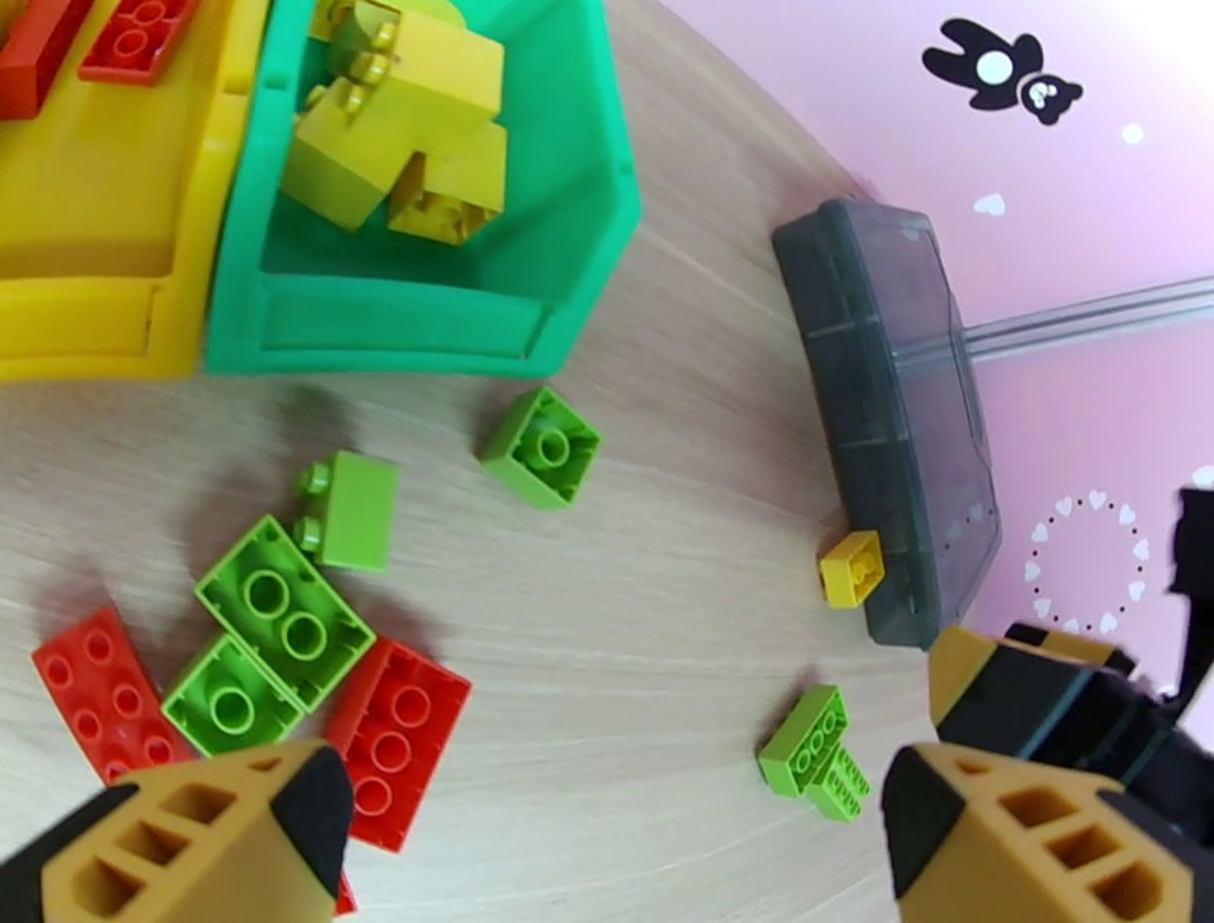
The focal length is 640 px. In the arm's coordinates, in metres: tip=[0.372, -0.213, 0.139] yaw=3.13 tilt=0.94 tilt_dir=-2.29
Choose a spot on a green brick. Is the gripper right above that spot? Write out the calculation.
Green brick: pixel (296, 629)
Where the gripper would land: (373, 688)
Error right in the picture ≈ -0.022 m
Error up in the picture ≈ 0.017 m
Picture right, in the arm's axes = (cos(yaw), sin(yaw)) = (cos(3.13), sin(3.13)) = (-1.000, 0.012)
Picture up, in the arm's axes = (-sin(yaw), cos(yaw)) = (-0.012, -1.000)
Move = error right × picture right + error up × picture up = -0.022 × (-1.000, 0.012) + 0.017 × (-0.012, -1.000) = (0.022, -0.017) m
Target = tip + move = (0.372, -0.213) + (0.022, -0.017) = (0.394, -0.230) m
Distance to move = √(0.022² + (-0.017)²) = 0.028 m
Lined up (within 0.02 m)? 0.028 ≥ 0.02, so no
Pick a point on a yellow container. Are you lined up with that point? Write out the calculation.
Yellow container: pixel (116, 181)
Where the gripper would land: (373, 688)
Error right in the picture ≈ -0.109 m
Error up in the picture ≈ 0.149 m
Picture right, in the arm's axes = (cos(yaw), sin(yaw)) = (cos(3.13), sin(3.13)) = (-1.000, 0.012)
Picture up, in the arm's axes = (-sin(yaw), cos(yaw)) = (-0.012, -1.000)
Move = error right × picture right + error up × picture up = -0.109 × (-1.000, 0.012) + 0.149 × (-0.012, -1.000) = (0.107, -0.150) m
Target = tip + move = (0.372, -0.213) + (0.107, -0.150) = (0.479, -0.363) m
Distance to move = √(0.107² + (-0.150)²) = 0.184 m
Lined up (within 0.02 m)? 0.184 ≥ 0.02, so no
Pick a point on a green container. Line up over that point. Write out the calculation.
Green container: pixel (310, 296)
Where the gripper would land: (373, 688)
Error right in the picture ≈ -0.034 m
Error up in the picture ≈ 0.103 m
Picture right, in the arm's axes = (cos(yaw), sin(yaw)) = (cos(3.13), sin(3.13)) = (-1.000, 0.012)
Picture up, in the arm's axes = (-sin(yaw), cos(yaw)) = (-0.012, -1.000)
Move = error right × picture right + error up × picture up = -0.034 × (-1.000, 0.012) + 0.103 × (-0.012, -1.000) = (0.033, -0.103) m
Target = tip + move = (0.372, -0.213) + (0.033, -0.103) = (0.405, -0.316) m
Distance to move = √(0.033² + (-0.103)²) = 0.108 m
Lined up already (within 0.02 m)? 0.108 ≥ 0.02, so no
